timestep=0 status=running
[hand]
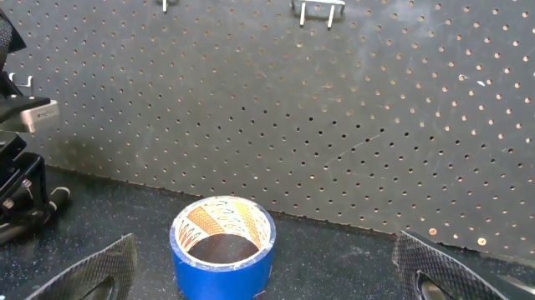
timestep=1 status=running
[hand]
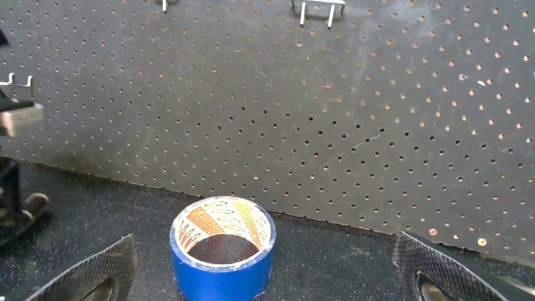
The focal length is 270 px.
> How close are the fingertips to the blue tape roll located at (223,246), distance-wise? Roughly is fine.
201 mm.
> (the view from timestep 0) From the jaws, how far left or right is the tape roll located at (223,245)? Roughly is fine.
Left 47 mm.
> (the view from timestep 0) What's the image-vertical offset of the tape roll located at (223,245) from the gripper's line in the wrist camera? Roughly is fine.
Down 146 mm.
